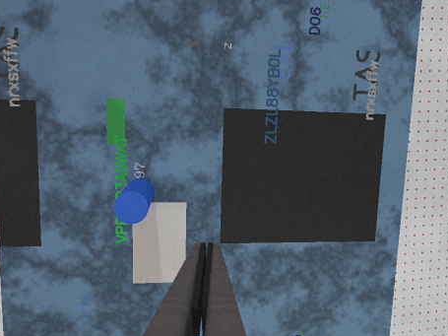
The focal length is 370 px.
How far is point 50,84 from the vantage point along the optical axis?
0.902 feet

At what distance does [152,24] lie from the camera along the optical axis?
10.95 inches

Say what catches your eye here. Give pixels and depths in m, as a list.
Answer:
- cylinder (134, 201): 0.239 m

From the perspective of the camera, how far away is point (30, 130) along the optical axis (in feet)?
0.910

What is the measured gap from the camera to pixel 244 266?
31.0cm

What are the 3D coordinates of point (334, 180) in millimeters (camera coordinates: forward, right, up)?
(310, 94, -11)

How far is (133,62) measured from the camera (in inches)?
11.01

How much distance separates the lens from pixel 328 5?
29.2 centimetres

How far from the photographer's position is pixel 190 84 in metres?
0.287

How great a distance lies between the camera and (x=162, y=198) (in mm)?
295

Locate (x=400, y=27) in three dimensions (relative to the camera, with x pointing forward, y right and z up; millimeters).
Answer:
(301, 145, 115)
